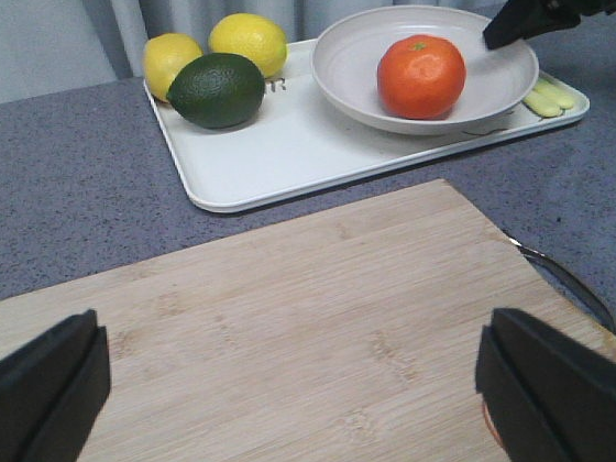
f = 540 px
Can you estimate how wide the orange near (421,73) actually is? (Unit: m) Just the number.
0.071
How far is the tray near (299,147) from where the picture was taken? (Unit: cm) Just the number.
47.3
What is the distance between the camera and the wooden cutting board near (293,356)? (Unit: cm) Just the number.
29.1
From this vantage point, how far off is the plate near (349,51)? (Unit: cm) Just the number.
55.1
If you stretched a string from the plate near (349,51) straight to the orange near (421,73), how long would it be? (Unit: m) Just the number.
0.133
